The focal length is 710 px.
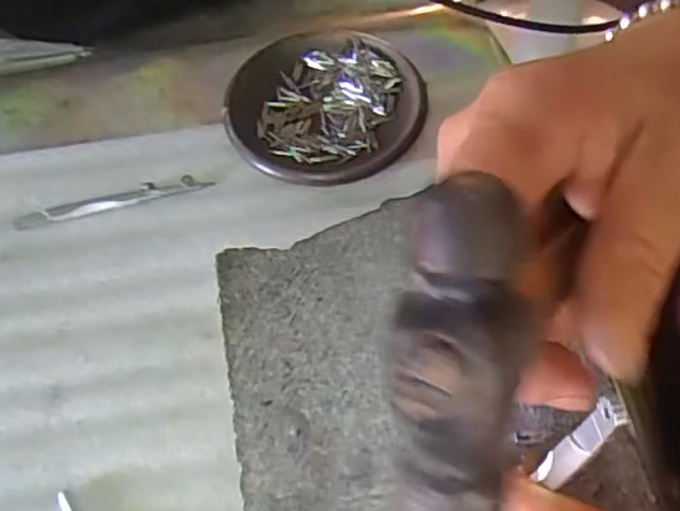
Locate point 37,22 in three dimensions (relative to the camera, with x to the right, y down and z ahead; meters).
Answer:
(-0.208, -0.160, 0.500)

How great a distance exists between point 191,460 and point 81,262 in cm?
12.7

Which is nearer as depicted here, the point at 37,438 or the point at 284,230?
the point at 37,438

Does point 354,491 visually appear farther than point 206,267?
No

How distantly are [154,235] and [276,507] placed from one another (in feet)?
0.60

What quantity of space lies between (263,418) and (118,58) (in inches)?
11.57

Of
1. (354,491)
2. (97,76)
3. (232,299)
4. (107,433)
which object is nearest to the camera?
(354,491)

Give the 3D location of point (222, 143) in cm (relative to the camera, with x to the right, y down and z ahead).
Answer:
(-6.9, -6.6, 41.9)

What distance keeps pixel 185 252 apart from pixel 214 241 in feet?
0.06

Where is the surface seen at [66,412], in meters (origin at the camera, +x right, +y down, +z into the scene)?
(-0.130, 0.075, 0.346)

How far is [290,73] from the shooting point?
43.6 cm

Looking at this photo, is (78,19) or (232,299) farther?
(78,19)

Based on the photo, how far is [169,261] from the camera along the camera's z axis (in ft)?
1.25

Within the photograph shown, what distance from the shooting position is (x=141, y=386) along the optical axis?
0.35 meters

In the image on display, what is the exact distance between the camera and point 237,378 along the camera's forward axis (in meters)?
0.29

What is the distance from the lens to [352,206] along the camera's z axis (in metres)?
0.39

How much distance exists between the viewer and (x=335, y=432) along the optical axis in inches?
10.86

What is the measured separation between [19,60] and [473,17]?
0.991 ft

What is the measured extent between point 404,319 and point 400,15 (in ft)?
0.84

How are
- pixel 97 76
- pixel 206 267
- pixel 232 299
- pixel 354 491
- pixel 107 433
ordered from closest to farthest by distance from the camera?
pixel 354 491
pixel 232 299
pixel 107 433
pixel 206 267
pixel 97 76

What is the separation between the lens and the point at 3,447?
33.8 centimetres

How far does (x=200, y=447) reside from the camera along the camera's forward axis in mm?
333

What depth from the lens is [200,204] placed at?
399 mm
